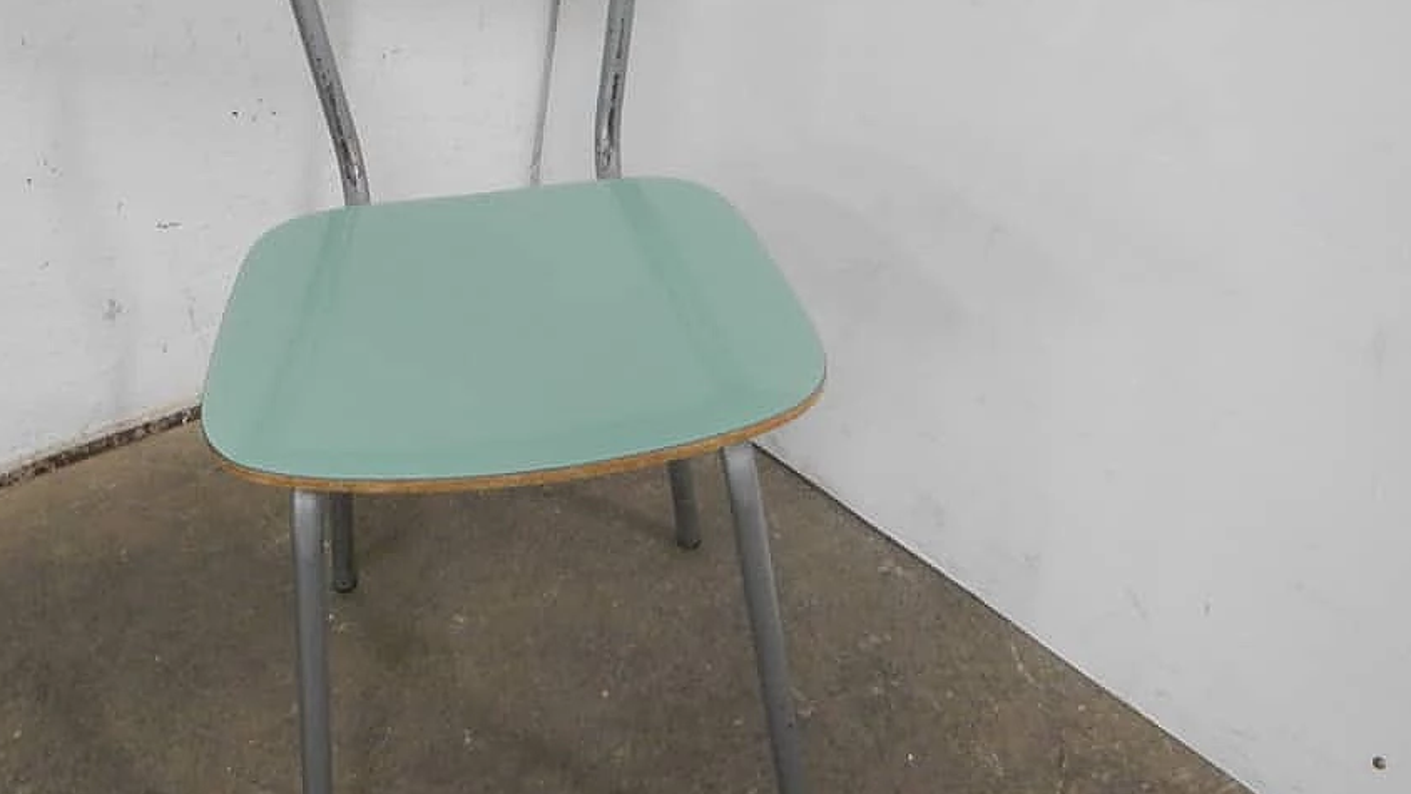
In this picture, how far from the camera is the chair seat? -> approximately 894 millimetres
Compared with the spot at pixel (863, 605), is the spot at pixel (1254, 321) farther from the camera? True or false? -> false
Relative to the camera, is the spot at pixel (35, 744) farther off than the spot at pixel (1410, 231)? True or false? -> true
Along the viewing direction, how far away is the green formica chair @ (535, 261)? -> approximately 973 millimetres
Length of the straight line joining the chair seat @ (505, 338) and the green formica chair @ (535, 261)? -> approximately 93 millimetres
